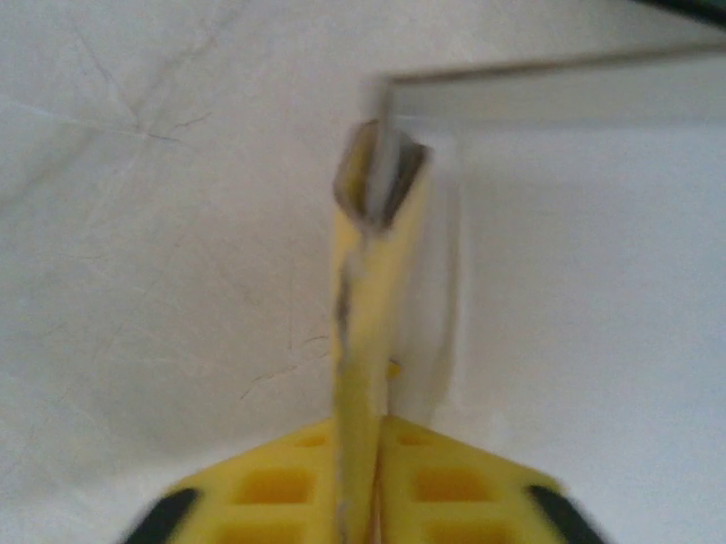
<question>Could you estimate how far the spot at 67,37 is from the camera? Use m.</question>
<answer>Roughly 0.096 m from the viewpoint.</answer>
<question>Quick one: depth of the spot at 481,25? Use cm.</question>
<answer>Approximately 12.7 cm.</answer>
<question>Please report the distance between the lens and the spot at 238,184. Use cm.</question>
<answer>I'd say 10.8 cm.</answer>
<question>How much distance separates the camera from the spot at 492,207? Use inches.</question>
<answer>About 5.1 in.</answer>
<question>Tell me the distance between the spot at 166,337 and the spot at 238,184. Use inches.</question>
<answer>About 1.6 in, straight-line.</answer>
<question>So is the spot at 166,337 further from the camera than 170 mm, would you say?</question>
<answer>nope</answer>
